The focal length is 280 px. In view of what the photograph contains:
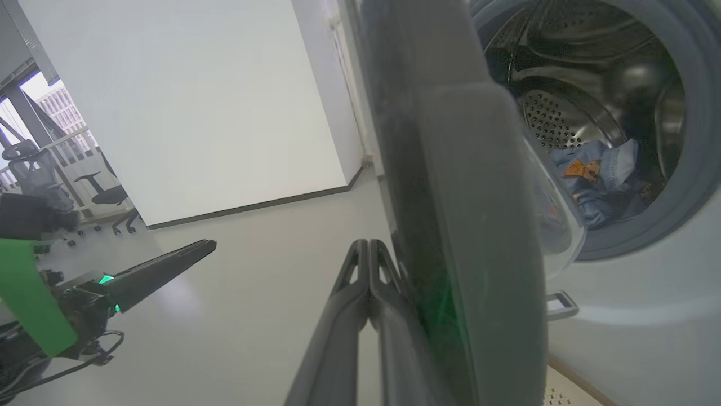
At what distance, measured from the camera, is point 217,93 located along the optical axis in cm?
160.4

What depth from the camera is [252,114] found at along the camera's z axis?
164.9 centimetres

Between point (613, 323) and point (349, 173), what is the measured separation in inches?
58.48

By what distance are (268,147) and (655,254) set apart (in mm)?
1776

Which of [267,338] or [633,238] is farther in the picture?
[267,338]

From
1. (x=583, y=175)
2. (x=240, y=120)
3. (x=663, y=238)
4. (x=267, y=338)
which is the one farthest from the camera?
(x=240, y=120)

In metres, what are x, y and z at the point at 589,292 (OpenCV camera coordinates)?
(0.294, 0.085, 0.337)

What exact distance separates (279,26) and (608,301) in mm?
1725

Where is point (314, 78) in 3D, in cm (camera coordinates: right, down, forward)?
(-23.3, -80.6, 149.9)

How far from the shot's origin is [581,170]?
1.158 ft

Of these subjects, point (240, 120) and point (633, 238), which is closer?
point (633, 238)

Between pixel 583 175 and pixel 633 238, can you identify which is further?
pixel 583 175

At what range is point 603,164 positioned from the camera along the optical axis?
1.103 ft

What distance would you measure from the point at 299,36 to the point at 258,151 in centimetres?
69.7

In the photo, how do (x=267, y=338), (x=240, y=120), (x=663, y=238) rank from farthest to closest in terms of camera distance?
(x=240, y=120) > (x=267, y=338) > (x=663, y=238)

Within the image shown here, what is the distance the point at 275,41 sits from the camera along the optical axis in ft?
4.750

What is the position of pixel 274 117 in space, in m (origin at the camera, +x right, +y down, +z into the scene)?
(-0.498, -0.649, 1.645)

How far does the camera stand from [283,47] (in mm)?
1459

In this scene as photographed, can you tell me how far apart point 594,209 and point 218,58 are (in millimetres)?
1826

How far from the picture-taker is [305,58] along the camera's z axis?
4.818ft

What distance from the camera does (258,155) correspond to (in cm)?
176.2

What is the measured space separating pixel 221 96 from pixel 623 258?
6.205 ft

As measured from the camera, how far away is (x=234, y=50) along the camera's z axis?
58.34 inches
